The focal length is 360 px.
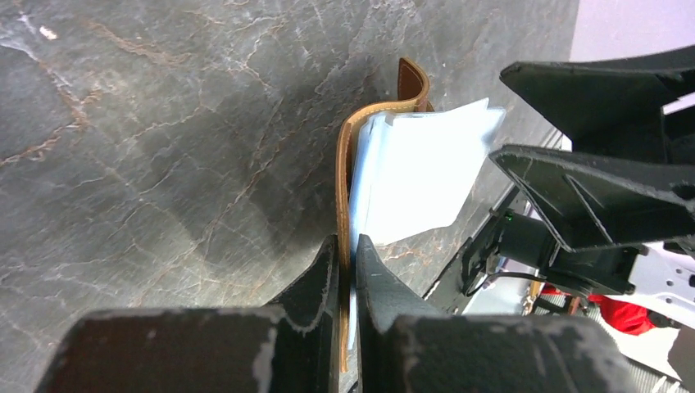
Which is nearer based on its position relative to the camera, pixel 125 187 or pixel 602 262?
pixel 125 187

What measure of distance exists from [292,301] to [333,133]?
132 millimetres

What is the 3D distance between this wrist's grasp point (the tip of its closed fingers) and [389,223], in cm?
3.3

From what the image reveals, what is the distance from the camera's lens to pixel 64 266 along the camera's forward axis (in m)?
0.118

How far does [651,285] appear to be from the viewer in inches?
14.62

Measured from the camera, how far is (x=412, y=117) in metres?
0.152

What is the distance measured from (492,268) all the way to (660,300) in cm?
17.4

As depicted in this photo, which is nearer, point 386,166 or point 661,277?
point 386,166

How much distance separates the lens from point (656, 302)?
370mm

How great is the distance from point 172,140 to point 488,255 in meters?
0.413

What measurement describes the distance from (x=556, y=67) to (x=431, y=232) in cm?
17.9

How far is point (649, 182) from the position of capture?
15.6cm

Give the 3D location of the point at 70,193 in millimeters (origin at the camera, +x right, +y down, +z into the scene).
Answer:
(-92, -1, 114)

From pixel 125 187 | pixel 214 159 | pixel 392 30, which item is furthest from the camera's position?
pixel 392 30

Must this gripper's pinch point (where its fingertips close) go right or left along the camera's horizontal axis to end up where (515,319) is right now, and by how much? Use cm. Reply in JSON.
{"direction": "right", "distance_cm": 1.7}

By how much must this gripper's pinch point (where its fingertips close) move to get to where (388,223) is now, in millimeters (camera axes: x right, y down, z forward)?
(19, -6, 25)

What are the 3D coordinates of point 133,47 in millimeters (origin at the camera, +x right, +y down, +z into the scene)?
(-72, -50, 115)

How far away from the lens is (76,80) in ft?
0.350

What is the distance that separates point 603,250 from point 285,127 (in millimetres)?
391

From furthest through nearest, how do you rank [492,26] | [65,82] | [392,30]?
[492,26] → [392,30] → [65,82]

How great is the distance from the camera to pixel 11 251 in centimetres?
10.7

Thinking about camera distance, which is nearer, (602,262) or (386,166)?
(386,166)

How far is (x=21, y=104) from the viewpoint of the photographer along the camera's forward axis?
0.326ft

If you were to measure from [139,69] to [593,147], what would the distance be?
0.821ft

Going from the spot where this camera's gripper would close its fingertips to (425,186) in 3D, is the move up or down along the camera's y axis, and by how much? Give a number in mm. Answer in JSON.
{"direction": "up", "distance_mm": 24}

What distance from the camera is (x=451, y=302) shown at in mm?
431

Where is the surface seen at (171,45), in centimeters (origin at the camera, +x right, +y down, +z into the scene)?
(-6.4, -5.4, 12.4)
